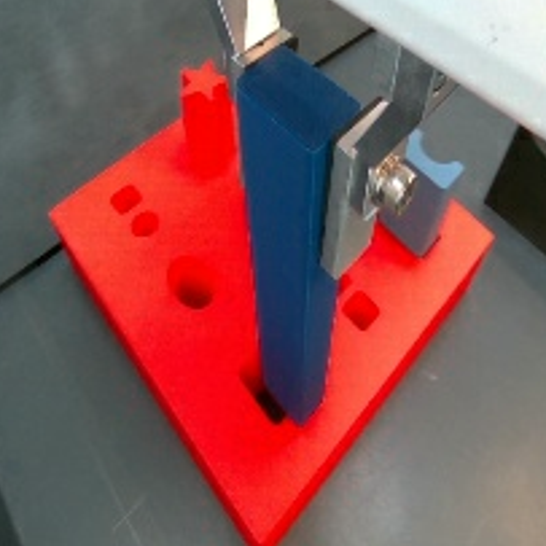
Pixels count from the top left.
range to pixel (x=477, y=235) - 305 millimetres
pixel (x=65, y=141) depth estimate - 348 millimetres
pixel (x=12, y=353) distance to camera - 308 millimetres
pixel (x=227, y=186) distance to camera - 321 millimetres
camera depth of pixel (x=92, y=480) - 268 millimetres
